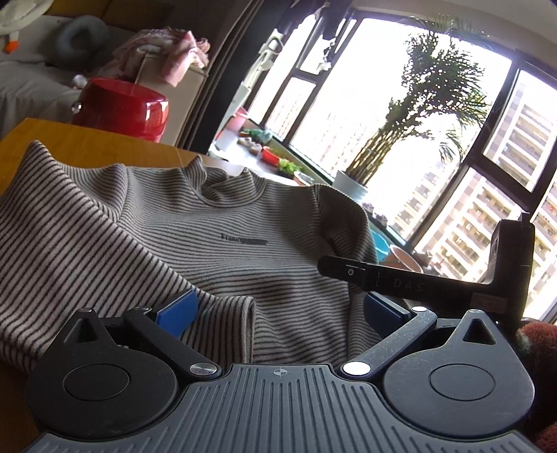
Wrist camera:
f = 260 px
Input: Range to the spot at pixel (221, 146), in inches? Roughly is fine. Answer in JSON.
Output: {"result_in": 98}
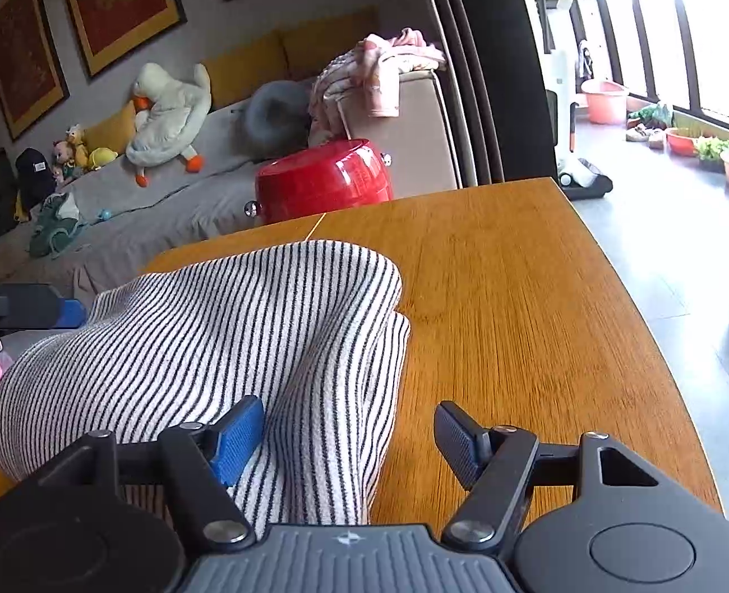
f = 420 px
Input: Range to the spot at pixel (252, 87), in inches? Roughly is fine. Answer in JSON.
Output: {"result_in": 61}
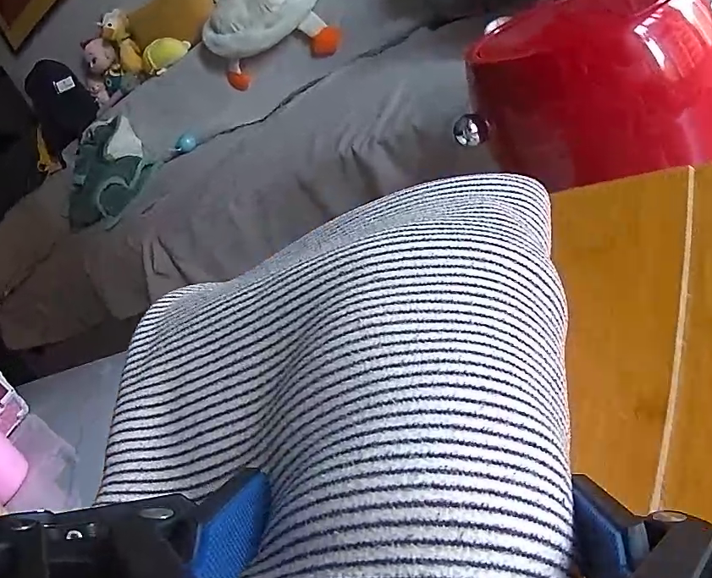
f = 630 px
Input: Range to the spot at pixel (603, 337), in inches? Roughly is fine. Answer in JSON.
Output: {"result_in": 9}
